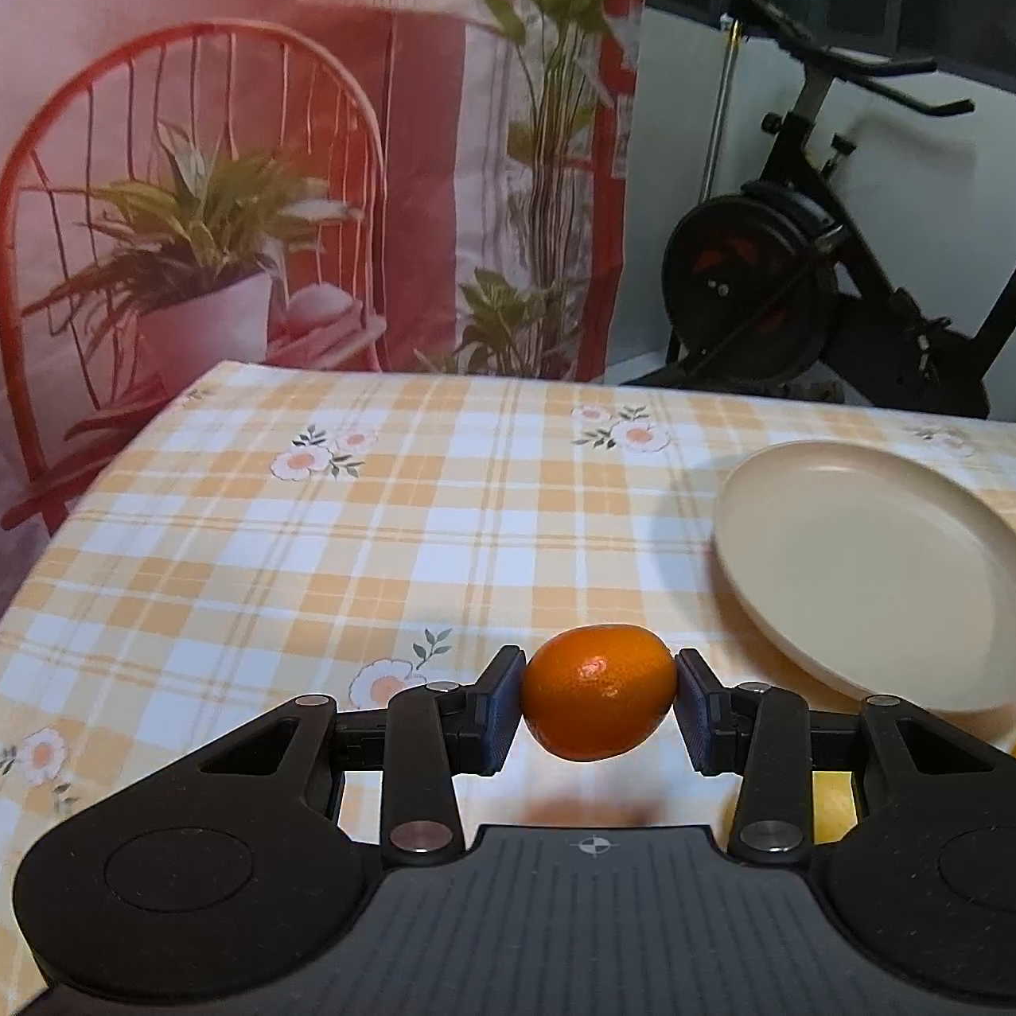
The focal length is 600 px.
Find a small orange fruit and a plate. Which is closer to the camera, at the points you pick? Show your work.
Small orange fruit: pixel (597, 690), depth: about 12.9 cm
Plate: pixel (884, 579), depth: about 28.1 cm
Depths: 12.9 < 28.1
Closer to the camera: small orange fruit
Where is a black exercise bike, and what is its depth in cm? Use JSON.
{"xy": [756, 306], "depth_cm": 126.6}
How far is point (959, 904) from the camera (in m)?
0.042
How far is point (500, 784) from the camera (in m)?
0.189
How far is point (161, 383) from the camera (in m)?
0.411
